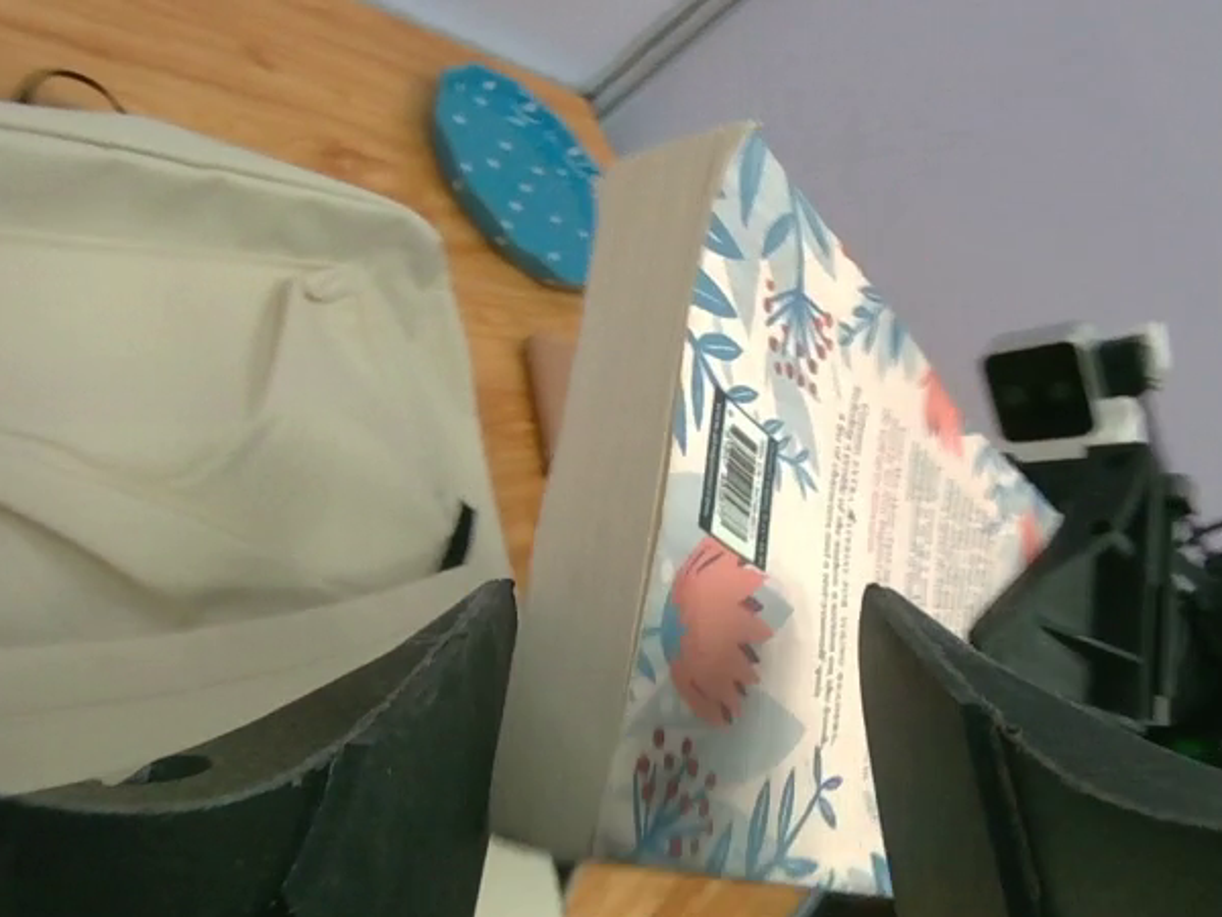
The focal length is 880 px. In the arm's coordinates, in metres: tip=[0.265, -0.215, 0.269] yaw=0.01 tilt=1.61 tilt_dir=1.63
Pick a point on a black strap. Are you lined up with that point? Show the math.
Black strap: pixel (41, 76)
Where the gripper would land if lowered vertically: (688, 600)
Offset right in the picture ~ -0.168 m
Offset up in the picture ~ 0.307 m
Picture right, in the arm's axes = (cos(yaw), sin(yaw)) = (cos(0.01), sin(0.01)) = (1.000, 0.010)
Picture up, in the arm's axes = (-sin(yaw), cos(yaw)) = (-0.010, 1.000)
Move = offset right * picture right + offset up * picture up = -0.168 * (1.000, 0.010) + 0.307 * (-0.010, 1.000) = (-0.171, 0.305) m
Goal = tip + move = (0.265, -0.215) + (-0.171, 0.305) = (0.094, 0.090) m
Length of the move = sqrt((-0.171)**2 + 0.305**2) = 0.350 m
Lined up (within 0.02 m)? 0.350 >= 0.02, so no
